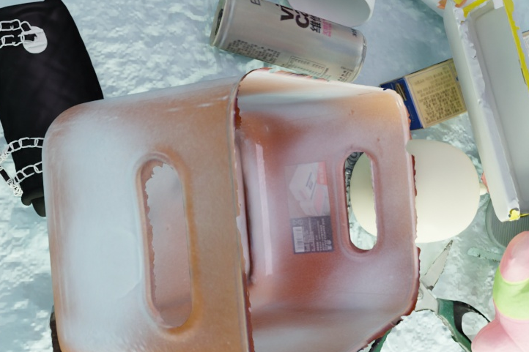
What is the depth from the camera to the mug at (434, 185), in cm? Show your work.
Edges: (349, 191), (484, 191)
Actual size across the view ≈ 12.5 cm
Apparent size = 484 − 349 = 135 px
Focal length ≈ 670 px
Distance from the camera = focal length × actual size / apparent size = 670 × 12.5 / 135 = 62.0 cm
